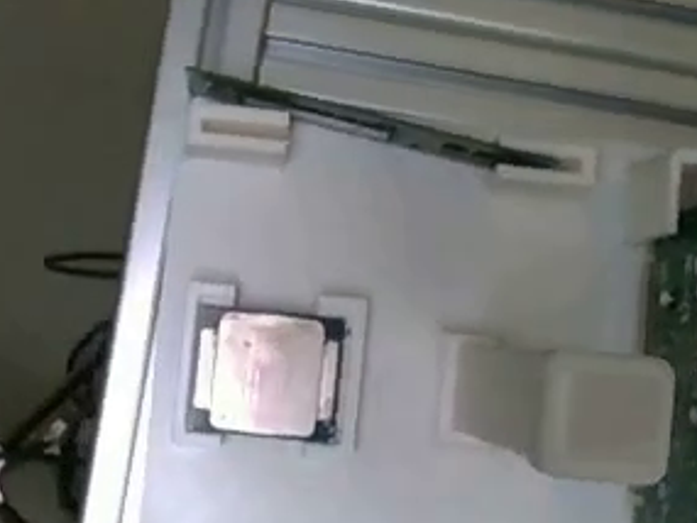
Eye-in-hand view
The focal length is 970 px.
open gripper how much for the square processor, in mm?

51 mm

Work out how far the square processor is from the camera's viewpoint. Measure in mm.

335 mm

